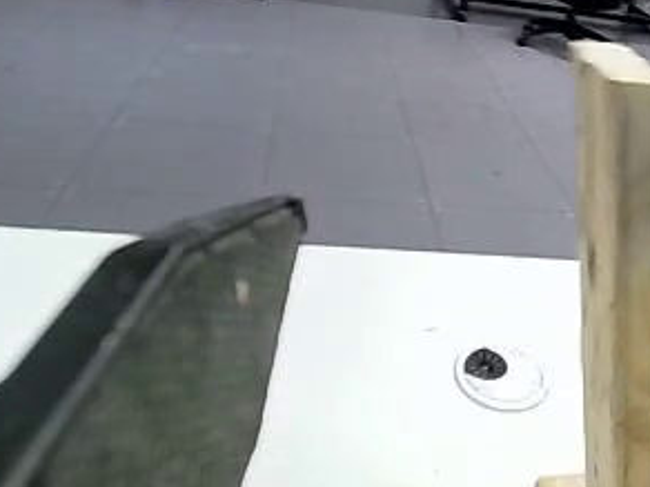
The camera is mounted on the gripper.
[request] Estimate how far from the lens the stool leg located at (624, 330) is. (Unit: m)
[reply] 0.193
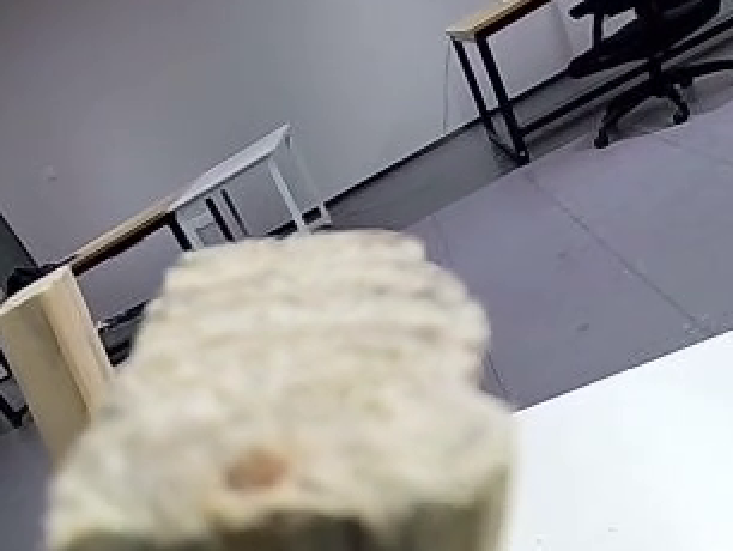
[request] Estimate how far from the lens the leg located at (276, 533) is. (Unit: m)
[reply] 0.048
